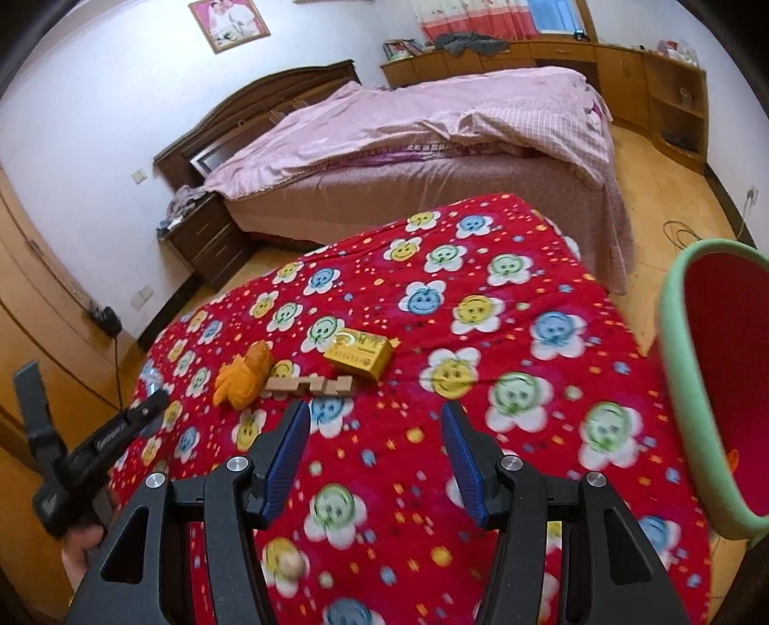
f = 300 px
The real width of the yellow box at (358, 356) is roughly 30 mm.
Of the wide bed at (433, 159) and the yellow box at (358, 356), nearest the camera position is the yellow box.
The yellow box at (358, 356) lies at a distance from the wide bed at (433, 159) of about 688 mm.
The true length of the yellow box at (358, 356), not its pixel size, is 45 mm.
